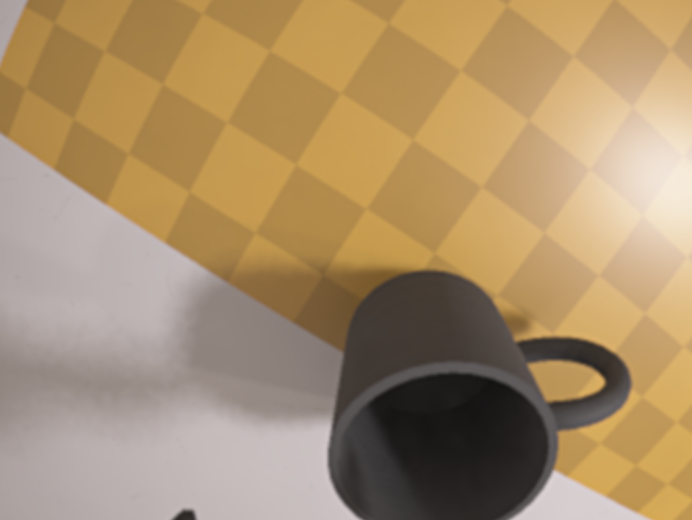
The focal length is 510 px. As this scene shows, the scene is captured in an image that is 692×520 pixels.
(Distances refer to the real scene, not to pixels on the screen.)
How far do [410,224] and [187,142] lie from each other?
0.095 meters

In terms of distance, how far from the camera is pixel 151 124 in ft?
0.629

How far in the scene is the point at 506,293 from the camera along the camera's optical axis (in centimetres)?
20.1

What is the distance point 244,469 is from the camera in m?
0.239

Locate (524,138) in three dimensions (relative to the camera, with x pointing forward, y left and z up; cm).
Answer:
(18.3, -6.8, 4.8)

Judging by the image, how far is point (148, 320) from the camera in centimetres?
21.8

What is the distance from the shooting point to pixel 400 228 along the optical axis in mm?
197

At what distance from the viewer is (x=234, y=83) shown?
185 millimetres

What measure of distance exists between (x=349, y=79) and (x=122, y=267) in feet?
0.414

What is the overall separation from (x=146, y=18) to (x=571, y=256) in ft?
0.655

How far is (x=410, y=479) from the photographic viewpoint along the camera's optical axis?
17.2 cm

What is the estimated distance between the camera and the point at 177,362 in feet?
0.731

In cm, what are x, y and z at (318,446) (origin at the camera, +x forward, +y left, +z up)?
(23.0, 1.4, -8.9)

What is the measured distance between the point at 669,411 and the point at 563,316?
8.8 cm
